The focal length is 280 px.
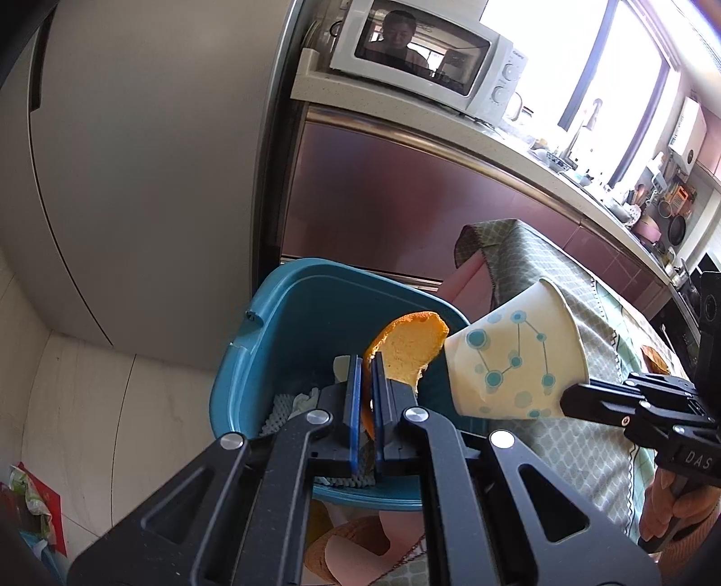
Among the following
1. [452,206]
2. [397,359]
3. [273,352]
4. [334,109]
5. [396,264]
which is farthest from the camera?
[396,264]

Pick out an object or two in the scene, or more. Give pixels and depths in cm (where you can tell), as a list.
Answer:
- orange peel (408, 345): 13.9 cm
- cup (518, 356): 13.4 cm
- microwave (419, 54)
- blue trash bin (275, 325): 22.4 cm
- grey fridge (135, 158)

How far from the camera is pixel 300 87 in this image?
12.68 inches

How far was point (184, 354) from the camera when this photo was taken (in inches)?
26.20

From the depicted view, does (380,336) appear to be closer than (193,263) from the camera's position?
Yes

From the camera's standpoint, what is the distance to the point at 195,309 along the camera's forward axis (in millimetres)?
530

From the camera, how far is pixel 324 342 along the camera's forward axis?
31.3 centimetres

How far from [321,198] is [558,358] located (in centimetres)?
45.5

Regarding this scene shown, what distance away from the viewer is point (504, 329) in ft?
0.474

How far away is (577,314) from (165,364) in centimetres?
107.7

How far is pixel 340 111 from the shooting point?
0.366m

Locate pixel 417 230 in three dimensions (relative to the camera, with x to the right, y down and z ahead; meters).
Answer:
(0.112, -0.126, 0.558)

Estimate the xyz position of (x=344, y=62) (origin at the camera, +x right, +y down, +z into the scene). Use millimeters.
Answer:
(-40, -486, 441)

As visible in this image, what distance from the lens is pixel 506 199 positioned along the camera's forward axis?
50.4 centimetres

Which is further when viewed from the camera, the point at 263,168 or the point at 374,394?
the point at 263,168

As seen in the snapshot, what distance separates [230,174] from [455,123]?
36.6cm

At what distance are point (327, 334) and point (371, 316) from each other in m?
0.057

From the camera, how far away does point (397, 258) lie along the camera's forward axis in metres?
0.613
